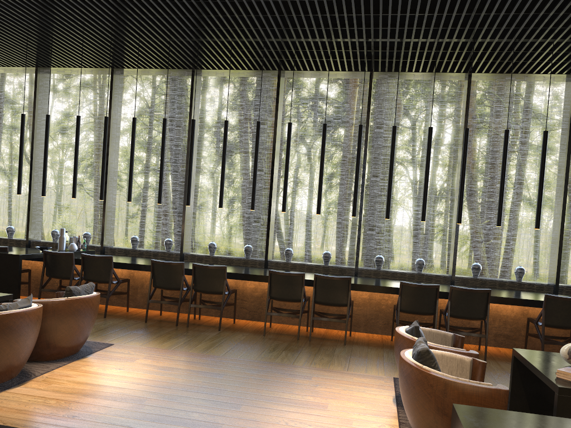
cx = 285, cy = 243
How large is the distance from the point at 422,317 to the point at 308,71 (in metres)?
4.32

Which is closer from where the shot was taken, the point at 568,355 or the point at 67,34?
the point at 568,355

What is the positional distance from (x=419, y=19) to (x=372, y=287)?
3519 millimetres

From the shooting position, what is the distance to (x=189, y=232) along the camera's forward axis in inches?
344

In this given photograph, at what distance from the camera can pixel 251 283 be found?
7.05 m

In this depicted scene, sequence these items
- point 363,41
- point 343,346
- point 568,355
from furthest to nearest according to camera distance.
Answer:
1. point 363,41
2. point 343,346
3. point 568,355

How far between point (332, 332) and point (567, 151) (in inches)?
176

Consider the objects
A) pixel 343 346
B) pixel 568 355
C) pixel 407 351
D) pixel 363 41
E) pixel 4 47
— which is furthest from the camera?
pixel 4 47

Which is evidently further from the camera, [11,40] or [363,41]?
[11,40]

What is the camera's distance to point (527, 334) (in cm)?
607

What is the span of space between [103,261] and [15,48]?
13.8 feet

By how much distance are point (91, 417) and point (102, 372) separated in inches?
39.2

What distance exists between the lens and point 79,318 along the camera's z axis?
4530 mm

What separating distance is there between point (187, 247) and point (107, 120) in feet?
7.98

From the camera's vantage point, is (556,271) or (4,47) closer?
(556,271)

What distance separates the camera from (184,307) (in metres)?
7.24

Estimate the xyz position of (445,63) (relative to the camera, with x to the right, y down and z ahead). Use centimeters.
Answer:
(247, -278, 763)

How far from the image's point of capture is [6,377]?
3.85 m

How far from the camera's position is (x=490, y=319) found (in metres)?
6.47

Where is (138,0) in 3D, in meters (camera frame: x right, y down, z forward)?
(-1.77, -2.92, 5.94)

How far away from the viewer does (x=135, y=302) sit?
7380 millimetres

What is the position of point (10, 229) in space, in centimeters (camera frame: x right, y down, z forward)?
(-514, -25, 922)

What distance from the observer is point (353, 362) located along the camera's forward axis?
5.21 meters
